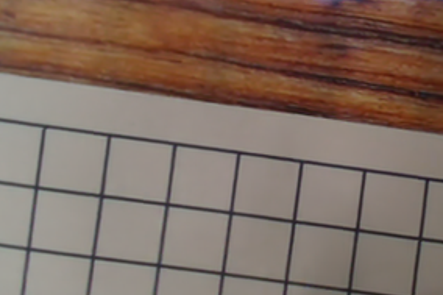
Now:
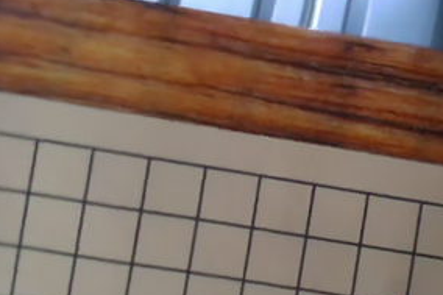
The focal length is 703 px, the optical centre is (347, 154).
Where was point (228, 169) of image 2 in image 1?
[201, 146]
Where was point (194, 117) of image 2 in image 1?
[159, 87]
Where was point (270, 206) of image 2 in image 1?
[251, 188]
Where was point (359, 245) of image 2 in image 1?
[356, 231]
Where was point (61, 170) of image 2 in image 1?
[9, 152]
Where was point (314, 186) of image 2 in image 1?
[301, 163]
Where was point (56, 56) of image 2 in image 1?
[0, 21]
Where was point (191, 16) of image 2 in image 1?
out of view
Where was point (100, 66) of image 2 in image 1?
[50, 30]
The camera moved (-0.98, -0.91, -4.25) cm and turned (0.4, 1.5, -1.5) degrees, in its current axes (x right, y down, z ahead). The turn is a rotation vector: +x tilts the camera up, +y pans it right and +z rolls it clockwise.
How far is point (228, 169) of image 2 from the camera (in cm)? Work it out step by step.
Same point in image 1: (201, 146)
Lens distortion: small
Corrected for the turn = (201, 146) rotated by (-0.4, -1.5, 1.5) degrees = (182, 147)
Shift in x = 182 - 228 = -46 px
Pixels from centre = 182 - 347 = -165 px
Depth = (focal length * move right - pixels from centre * move ahead) / shift = (703 * (-0.98) - (-165) * (-4.25)) / (-46) = (-688.94 - 701.25) / (-46) = -1390.19 / (-46) = 30.2 cm
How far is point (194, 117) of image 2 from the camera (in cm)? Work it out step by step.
Same point in image 1: (159, 87)
Lens distortion: small
Corrected for the turn = (159, 87) rotated by (-0.4, -1.5, 1.5) degrees = (141, 86)
Shift in x = 141 - 194 = -53 px
Pixels from centre = 141 - 347 = -206 px
Depth = (focal length * move right - pixels from centre * move ahead) / shift = (703 * (-0.98) - (-206) * (-4.25)) / (-53) = (-688.94 - 875.5) / (-53) = -1564.44 / (-53) = 29.5 cm
